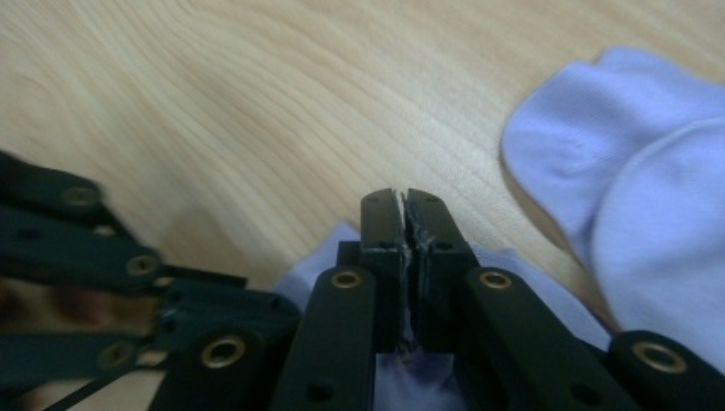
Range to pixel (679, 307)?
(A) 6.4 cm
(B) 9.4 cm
(B) 9.4 cm
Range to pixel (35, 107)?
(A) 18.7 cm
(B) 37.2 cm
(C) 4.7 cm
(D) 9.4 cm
(A) 18.7 cm
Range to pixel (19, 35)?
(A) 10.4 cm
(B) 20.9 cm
(B) 20.9 cm
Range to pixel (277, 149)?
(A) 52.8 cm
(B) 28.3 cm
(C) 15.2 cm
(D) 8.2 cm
(C) 15.2 cm
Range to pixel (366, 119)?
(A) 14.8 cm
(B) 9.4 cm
(A) 14.8 cm
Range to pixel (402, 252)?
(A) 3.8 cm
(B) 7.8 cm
(B) 7.8 cm
